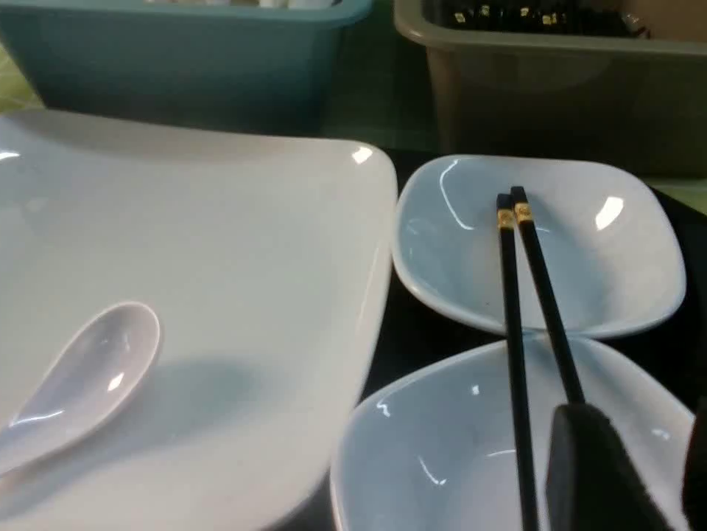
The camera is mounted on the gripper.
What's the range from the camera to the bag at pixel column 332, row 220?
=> No bag in view
In this picture, how far from the camera is the spot at column 308, row 296?
=> 11.9 inches
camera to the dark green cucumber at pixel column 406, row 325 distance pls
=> No dark green cucumber in view
how far is the chopsticks at pixel column 512, row 310 from the spot at column 173, row 434 in real life
=> 5.4 inches
